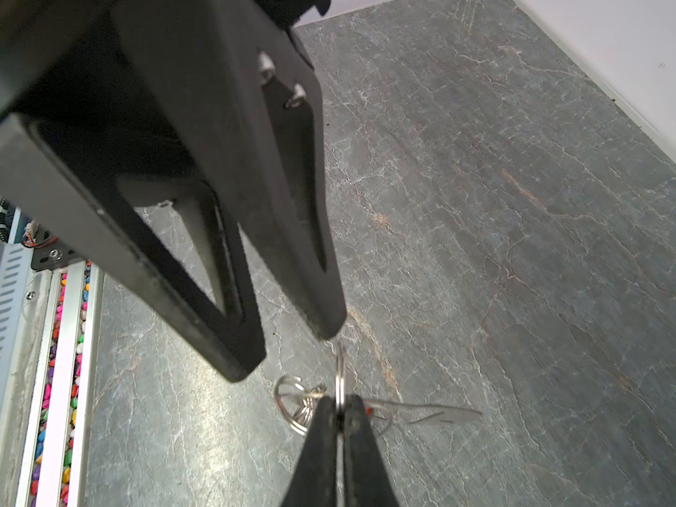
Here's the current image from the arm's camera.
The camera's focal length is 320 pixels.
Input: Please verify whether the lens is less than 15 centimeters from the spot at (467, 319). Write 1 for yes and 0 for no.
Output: 0
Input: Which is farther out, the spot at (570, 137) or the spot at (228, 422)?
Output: spot at (570, 137)
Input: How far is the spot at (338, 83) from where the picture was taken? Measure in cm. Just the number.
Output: 49.5
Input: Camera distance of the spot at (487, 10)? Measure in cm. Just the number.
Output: 53.9
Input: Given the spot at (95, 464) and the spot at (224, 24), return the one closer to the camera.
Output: spot at (224, 24)
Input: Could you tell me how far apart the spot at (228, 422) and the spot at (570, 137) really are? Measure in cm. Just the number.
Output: 51.2
